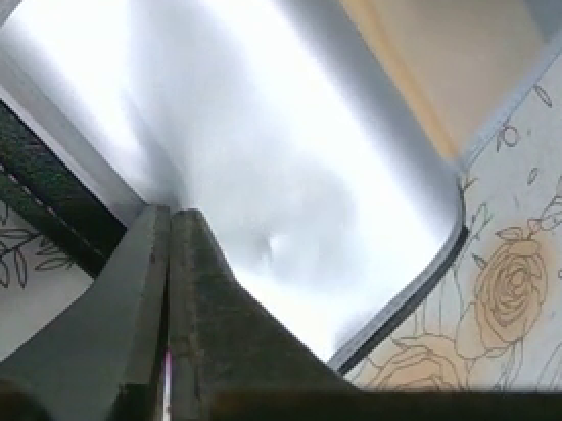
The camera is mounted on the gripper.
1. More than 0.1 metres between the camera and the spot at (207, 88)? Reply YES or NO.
YES
